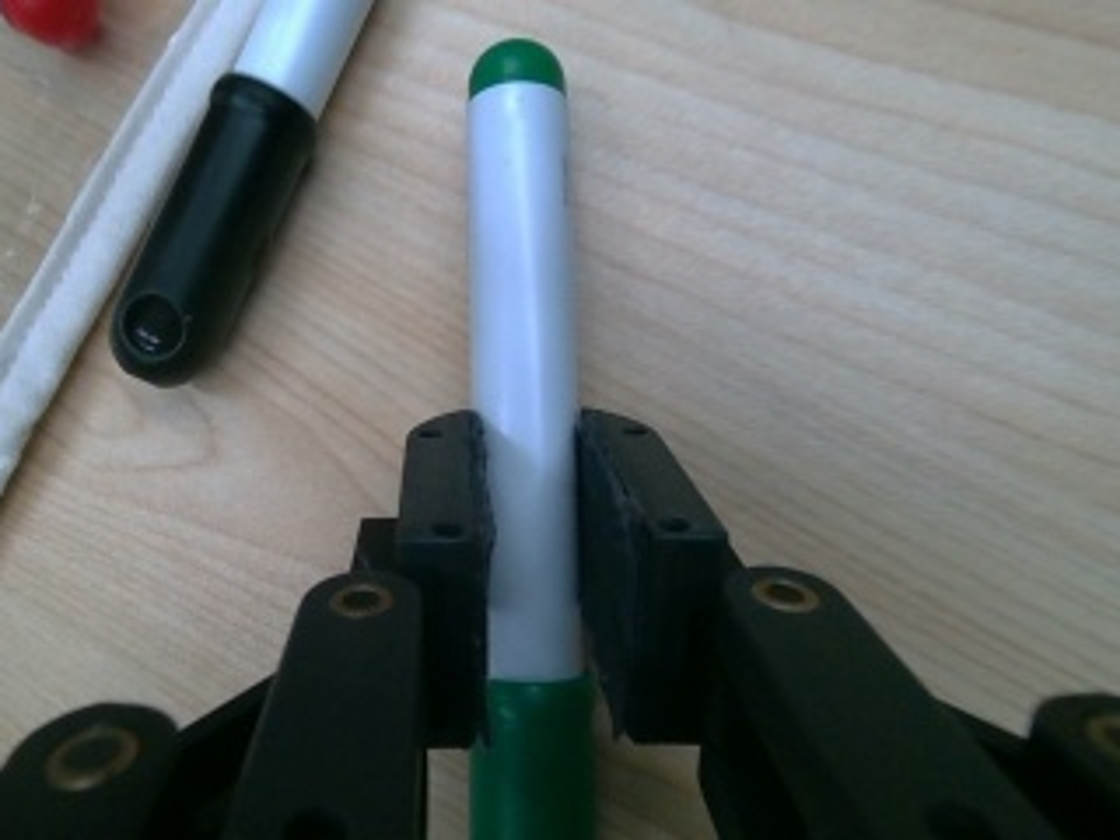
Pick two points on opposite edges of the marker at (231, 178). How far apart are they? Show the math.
Real span ~ 1.6 cm
Edge pixels: (186, 158), (285, 203)
Span in pixels = sqrt((285 - 186)**2 + (203 - 158)**2) = 109 px
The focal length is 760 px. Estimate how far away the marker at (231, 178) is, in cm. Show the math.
Distance = focal length * real span / span in pixels = 760 * 1.6 / 109 = 11.2 cm
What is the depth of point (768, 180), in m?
0.117
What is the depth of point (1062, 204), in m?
0.111
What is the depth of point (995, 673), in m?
0.104
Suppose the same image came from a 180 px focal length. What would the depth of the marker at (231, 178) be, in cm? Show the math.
Distance = focal length * real span / span in pixels = 180 * 1.6 / 109 = 2.6 cm
